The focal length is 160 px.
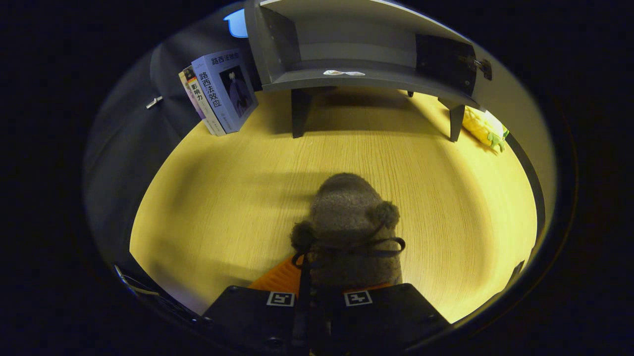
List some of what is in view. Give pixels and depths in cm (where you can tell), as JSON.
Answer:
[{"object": "dark cabinet door", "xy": [446, 62]}, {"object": "dark lace bow", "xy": [360, 251]}, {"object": "pale yellow wood-grain bench", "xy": [198, 198], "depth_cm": 21.7}]

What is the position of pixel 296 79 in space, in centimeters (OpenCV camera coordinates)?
(-2.9, -14.9, 15.9)

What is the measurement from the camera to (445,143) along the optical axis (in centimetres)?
25.0

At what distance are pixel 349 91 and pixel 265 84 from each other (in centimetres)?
30.9

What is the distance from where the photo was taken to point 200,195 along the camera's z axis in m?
0.22

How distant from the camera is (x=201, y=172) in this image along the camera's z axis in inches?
9.85

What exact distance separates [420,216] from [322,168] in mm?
155

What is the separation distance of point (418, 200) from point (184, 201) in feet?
1.25

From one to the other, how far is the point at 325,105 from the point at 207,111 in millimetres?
269

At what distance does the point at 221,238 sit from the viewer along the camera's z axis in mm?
179

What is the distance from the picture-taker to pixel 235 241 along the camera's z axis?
0.580 ft

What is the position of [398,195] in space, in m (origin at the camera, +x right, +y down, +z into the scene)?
(0.104, 0.017, 0.198)

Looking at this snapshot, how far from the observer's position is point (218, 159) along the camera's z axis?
26.5 centimetres

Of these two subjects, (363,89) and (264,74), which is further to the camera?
(363,89)

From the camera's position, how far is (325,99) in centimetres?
35.6

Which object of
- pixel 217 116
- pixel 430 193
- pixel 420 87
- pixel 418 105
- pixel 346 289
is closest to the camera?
pixel 346 289

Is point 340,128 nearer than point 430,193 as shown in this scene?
No

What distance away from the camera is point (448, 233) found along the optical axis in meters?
0.16
